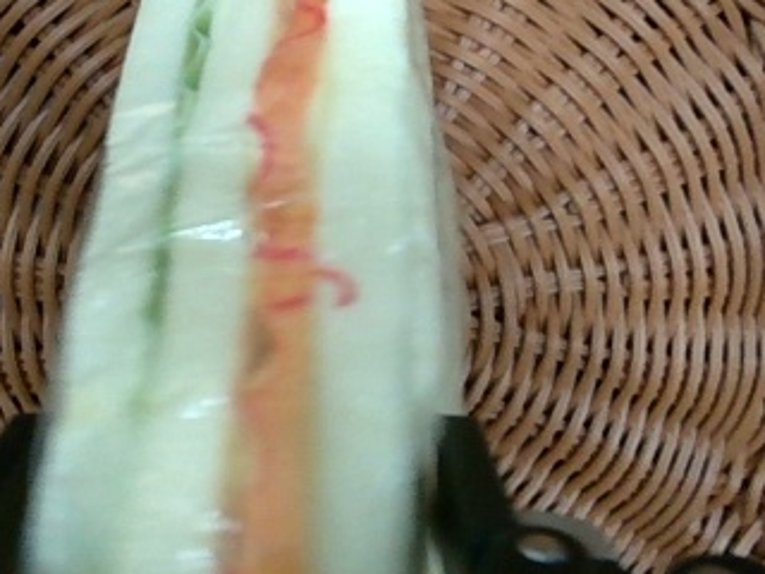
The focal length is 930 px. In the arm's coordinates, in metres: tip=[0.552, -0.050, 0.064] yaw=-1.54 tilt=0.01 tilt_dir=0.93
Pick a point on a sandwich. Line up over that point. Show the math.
Sandwich: pixel (266, 288)
Going straight down, the gripper lands at: (251, 453)
Error right in the picture ≈ 0.005 m
Error up in the picture ≈ 0.037 m
Picture right, in the arm's axes = (cos(yaw), sin(yaw)) = (cos(-1.54), sin(-1.54)) = (0.031, -1.000)
Picture up, in the arm's axes = (-sin(yaw), cos(yaw)) = (1.000, 0.031)
Move = error right * picture right + error up * picture up = 0.005 * (0.031, -1.000) + 0.037 * (1.000, 0.031) = (0.037, -0.004) m
Goal = tip + move = (0.552, -0.050) + (0.037, -0.004) = (0.589, -0.054) m
Length of the move = sqrt(0.037^2 + (-0.004)^2) = 0.037 m
Lined up before moving (within 0.02 m)? 0.037 >= 0.02, so no
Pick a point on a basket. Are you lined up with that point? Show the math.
Basket: pixel (696, 49)
Going straight down, the gripper lands at: (251, 453)
Error right in the picture ≈ 0.095 m
Error up in the picture ≈ 0.068 m
Picture right, in the arm's axes = (cos(yaw), sin(yaw)) = (cos(-1.54), sin(-1.54)) = (0.031, -1.000)
Picture up, in the arm's axes = (-sin(yaw), cos(yaw)) = (1.000, 0.031)
Move = error right * picture right + error up * picture up = 0.095 * (0.031, -1.000) + 0.068 * (1.000, 0.031) = (0.071, -0.093) m
Goal = tip + move = (0.552, -0.050) + (0.071, -0.093) = (0.623, -0.143) m
Length of the move = sqrt(0.071^2 + (-0.093)^2) = 0.117 m
Lined up (within 0.02 m)? 0.117 >= 0.02, so no
